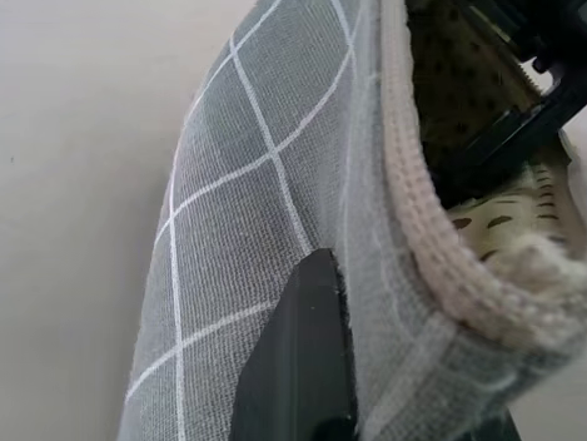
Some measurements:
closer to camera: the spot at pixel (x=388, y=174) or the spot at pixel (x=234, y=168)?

the spot at pixel (x=388, y=174)

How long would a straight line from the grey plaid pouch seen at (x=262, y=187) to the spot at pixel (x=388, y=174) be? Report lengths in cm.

approx. 5.8 centimeters

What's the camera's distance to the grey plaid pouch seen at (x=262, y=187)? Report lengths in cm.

approx. 11.9 centimeters

